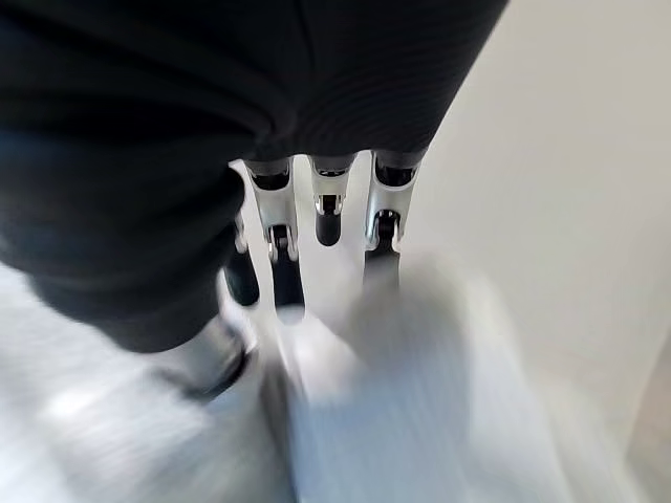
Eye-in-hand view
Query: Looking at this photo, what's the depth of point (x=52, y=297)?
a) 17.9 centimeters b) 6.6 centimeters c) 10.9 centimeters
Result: b)
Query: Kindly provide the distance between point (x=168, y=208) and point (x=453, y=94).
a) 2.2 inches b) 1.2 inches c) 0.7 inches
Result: a)
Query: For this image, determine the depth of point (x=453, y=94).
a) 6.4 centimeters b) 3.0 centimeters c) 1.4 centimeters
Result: a)
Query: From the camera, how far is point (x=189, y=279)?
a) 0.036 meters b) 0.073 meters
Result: b)
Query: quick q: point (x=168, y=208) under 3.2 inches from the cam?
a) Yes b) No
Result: a)
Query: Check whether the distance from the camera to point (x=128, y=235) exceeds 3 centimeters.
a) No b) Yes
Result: b)
